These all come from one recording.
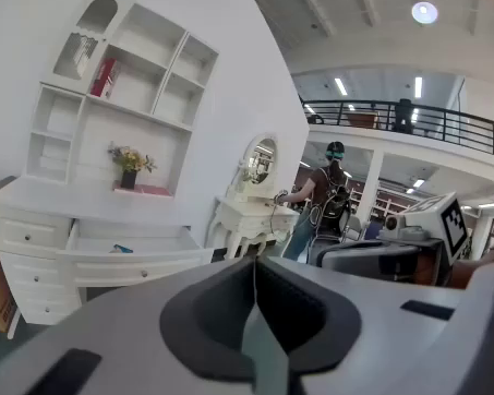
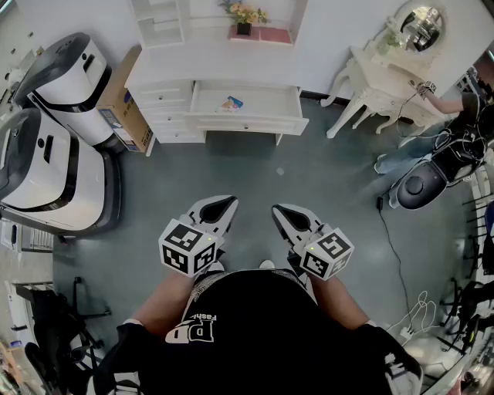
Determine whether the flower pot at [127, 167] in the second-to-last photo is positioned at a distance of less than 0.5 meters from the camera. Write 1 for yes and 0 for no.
0
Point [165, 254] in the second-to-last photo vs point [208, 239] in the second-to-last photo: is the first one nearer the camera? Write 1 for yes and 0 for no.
1
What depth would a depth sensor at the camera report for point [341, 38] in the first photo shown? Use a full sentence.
The camera is separated from point [341, 38] in the first photo shown by 3.33 meters.
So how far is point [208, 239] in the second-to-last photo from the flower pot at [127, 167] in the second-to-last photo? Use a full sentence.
The flower pot at [127, 167] in the second-to-last photo lies at a distance from point [208, 239] in the second-to-last photo of about 1.13 meters.
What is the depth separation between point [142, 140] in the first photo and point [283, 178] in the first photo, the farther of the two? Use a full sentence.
Measured from the camera, point [283, 178] in the first photo sits behind point [142, 140] in the first photo by 1.34 meters.
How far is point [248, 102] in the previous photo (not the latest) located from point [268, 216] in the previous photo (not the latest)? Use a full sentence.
From point [248, 102] in the previous photo (not the latest) to point [268, 216] in the previous photo (not the latest) it is 1.22 meters.
